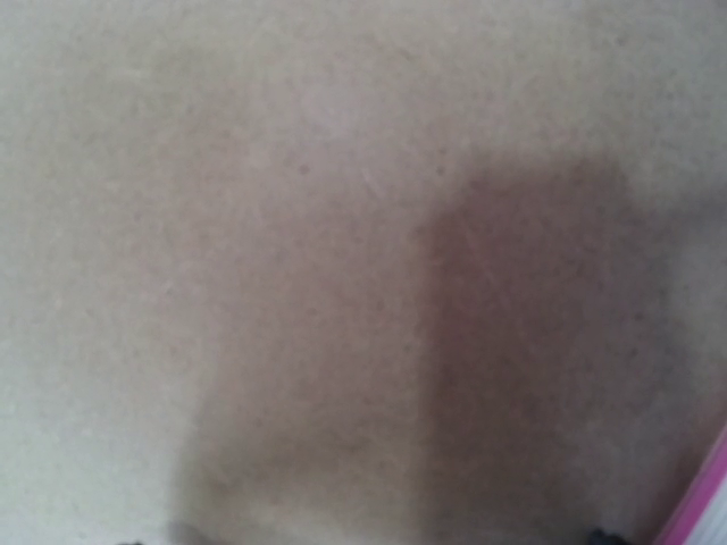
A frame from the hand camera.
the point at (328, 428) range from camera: 10 centimetres.
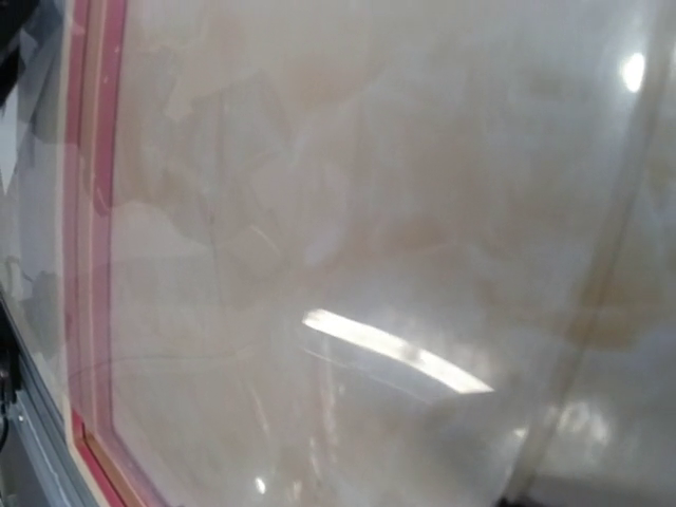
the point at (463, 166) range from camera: 10 centimetres.
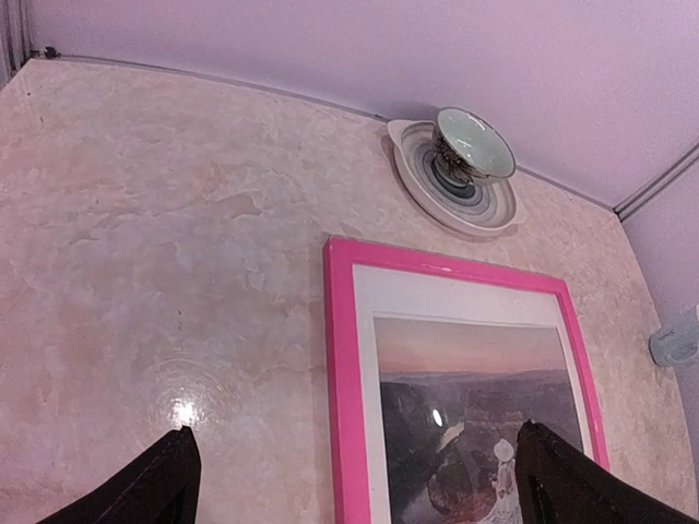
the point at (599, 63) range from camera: 44 centimetres.
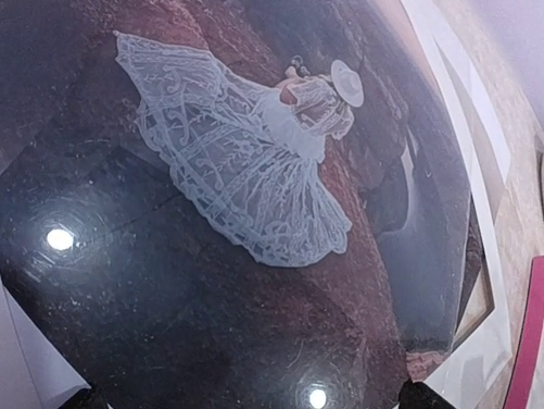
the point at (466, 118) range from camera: 26 centimetres.
